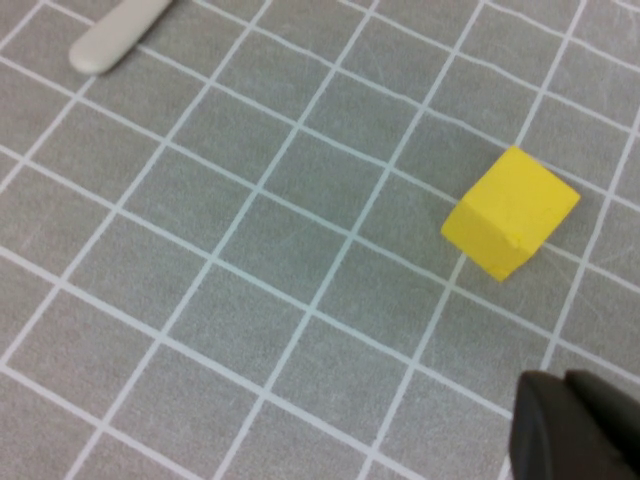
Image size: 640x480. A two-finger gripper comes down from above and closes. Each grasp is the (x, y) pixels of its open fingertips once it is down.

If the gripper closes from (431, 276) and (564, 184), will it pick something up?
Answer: Yes

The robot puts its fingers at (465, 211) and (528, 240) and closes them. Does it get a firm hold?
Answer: No

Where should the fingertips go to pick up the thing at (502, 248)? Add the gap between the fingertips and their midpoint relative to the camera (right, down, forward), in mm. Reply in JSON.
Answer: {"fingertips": [[447, 185], [551, 269]], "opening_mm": 58, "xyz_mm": [81, -13, 266]}

